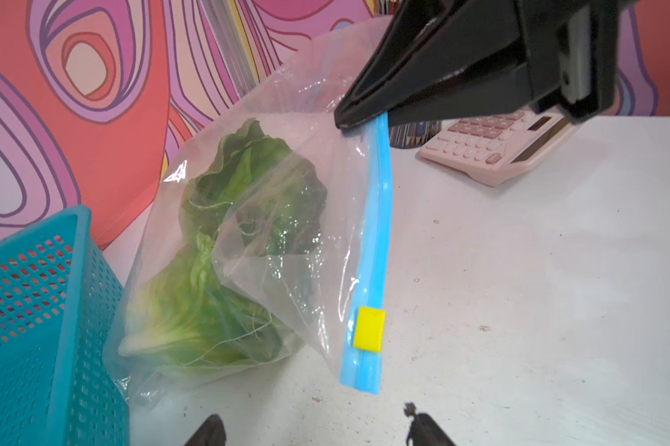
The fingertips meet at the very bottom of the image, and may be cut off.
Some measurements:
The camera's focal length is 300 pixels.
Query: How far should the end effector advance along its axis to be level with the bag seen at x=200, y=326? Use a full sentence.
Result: The fingertips would come level with the bag seen at x=200, y=326 after a forward move of 4.2 in.
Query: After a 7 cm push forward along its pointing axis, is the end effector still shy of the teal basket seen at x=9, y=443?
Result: yes
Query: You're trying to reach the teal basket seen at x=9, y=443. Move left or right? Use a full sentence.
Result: To bring the tool in line with the teal basket seen at x=9, y=443, nudge it left.
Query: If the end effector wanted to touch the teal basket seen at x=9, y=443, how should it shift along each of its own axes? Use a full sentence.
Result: It's 12.1 in to the left, 7.8 in down and 5.1 in forward in the gripper's frame.
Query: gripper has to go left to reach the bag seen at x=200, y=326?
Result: yes
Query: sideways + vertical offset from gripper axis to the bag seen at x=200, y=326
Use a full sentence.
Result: The gripper should go 3.2 in to the left and 1.7 in down.
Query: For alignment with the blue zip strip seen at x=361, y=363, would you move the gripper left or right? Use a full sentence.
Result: With the gripper as reference, the blue zip strip seen at x=361, y=363 sits to the right.
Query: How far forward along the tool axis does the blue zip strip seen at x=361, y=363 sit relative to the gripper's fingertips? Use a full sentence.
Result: In the gripper's forward direction, the gap from the tips to the blue zip strip seen at x=361, y=363 measures 0.6 in.
